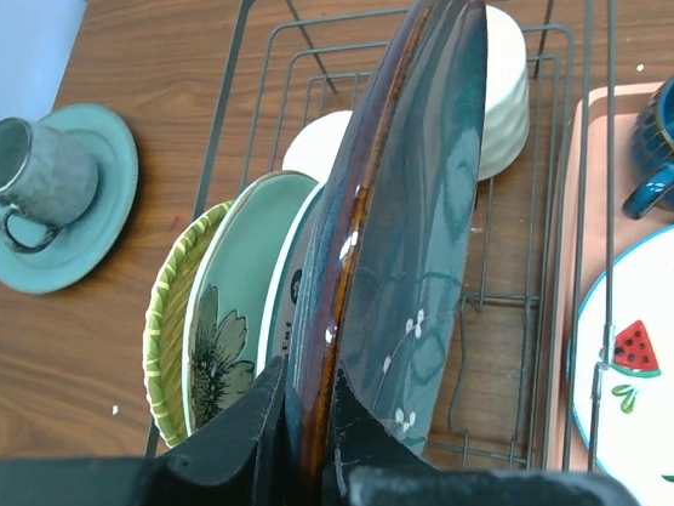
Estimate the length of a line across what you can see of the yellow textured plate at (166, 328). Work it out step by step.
Physical size ≈ 10.7 cm
Edge pixels: (156, 422), (197, 219)
Size in pixels = √((197 − 156)² + (422 − 219)²) = 207 px
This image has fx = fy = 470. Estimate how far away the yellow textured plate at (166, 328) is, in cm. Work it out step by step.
Distance = focal length × physical size / size in pixels = 470 × 10.7 / 207 = 24.3 cm
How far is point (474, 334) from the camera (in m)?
0.357
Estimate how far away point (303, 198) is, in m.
0.270
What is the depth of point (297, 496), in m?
0.089
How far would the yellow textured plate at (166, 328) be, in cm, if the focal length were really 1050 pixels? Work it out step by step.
Distance = focal length × physical size / size in pixels = 1050 × 10.7 / 207 = 54.3 cm
